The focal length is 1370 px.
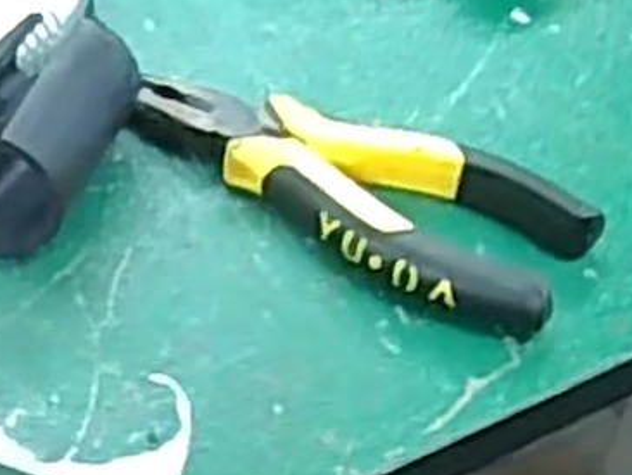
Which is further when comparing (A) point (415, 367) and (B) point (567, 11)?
(B) point (567, 11)

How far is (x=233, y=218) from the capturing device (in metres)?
0.376

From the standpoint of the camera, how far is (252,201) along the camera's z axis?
14.99 inches

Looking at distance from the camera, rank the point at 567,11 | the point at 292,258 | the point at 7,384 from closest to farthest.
the point at 7,384
the point at 292,258
the point at 567,11

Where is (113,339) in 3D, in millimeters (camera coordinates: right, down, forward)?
(-51, 25, 340)

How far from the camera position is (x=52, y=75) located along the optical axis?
0.348 meters

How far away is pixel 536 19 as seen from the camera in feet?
1.504

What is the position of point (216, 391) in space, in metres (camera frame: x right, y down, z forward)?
(-0.024, 0.037, 0.332)

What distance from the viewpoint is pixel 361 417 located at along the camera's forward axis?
0.329 meters

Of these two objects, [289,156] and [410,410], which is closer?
[410,410]

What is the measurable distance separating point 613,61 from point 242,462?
203 mm

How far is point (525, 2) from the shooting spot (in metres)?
0.464

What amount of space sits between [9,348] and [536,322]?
13.1 centimetres

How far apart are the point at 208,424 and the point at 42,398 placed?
4.0 centimetres

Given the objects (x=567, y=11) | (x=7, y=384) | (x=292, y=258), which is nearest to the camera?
(x=7, y=384)

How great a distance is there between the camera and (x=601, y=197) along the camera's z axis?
0.396 m

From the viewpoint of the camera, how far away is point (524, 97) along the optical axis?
42.7cm

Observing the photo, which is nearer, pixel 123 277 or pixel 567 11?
pixel 123 277

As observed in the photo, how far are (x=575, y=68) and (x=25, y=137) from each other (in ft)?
0.630

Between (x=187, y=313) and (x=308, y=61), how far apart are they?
113 mm

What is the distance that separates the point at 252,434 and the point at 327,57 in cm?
15.0

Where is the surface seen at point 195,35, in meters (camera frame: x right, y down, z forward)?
(-0.038, -0.065, 0.435)

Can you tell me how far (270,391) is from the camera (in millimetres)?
333
